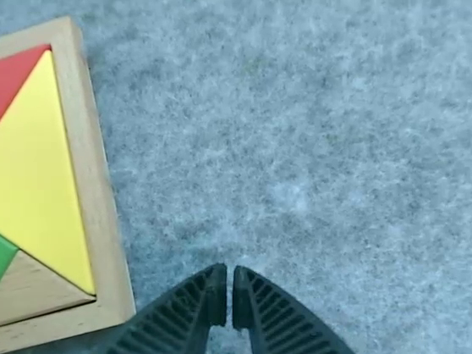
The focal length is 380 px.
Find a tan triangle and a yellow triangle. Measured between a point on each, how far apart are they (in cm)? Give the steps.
Tan triangle: at (30, 291), depth ~ 13.5 cm
Yellow triangle: at (23, 190), depth ~ 14.1 cm
Gap in the image plane ~ 3.6 cm
Depth gap = 14.1 - 13.5 = 0.6 cm
Straight-line distance = sqrt(gap in the image plane**2 + depth gap**2) = sqrt(3.6**2 + 0.6**2) = 3.6 cm
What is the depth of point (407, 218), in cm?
13.5
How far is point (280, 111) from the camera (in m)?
0.15
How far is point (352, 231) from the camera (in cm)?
13.6
